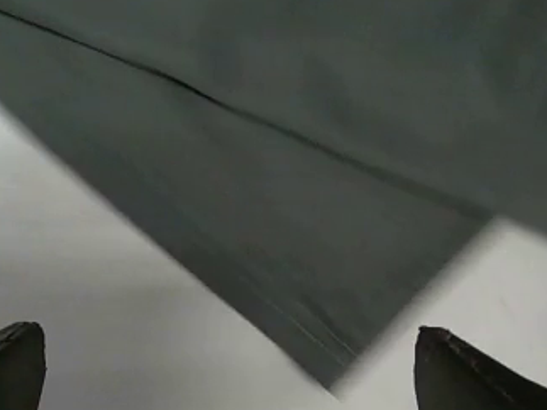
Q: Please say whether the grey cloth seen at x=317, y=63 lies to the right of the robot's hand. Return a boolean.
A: true
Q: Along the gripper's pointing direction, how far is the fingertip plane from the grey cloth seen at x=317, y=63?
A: roughly 0.137 m
